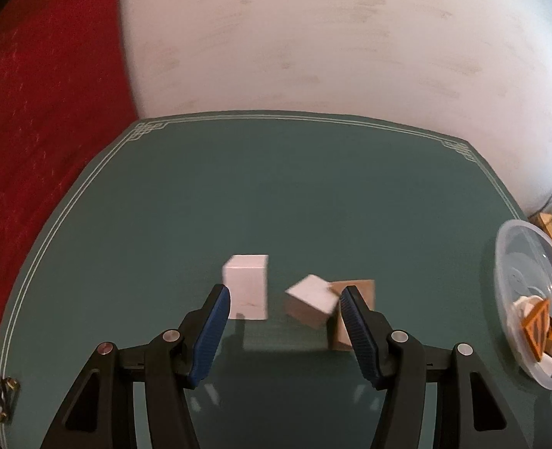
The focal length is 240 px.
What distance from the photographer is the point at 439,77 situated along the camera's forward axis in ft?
1.069

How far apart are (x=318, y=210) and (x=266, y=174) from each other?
0.082m

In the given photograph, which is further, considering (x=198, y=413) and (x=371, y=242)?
(x=371, y=242)

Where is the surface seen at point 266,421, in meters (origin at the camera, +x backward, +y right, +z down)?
(-0.115, -0.007, 0.127)

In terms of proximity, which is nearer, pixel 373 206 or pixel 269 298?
pixel 269 298

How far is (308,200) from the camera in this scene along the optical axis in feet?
0.830

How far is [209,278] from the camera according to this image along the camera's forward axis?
0.626 ft

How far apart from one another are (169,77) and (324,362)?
1.882ft

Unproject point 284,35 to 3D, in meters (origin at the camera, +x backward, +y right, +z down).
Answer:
(-0.340, 0.013, -0.352)

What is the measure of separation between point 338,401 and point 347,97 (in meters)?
0.482

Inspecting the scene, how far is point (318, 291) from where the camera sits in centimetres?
15.1

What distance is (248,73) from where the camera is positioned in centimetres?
40.5

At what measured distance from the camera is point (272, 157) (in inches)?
12.21

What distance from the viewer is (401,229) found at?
8.83 inches

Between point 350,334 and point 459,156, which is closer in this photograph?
point 350,334

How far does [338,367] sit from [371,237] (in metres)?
0.128

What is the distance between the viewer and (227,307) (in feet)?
0.355
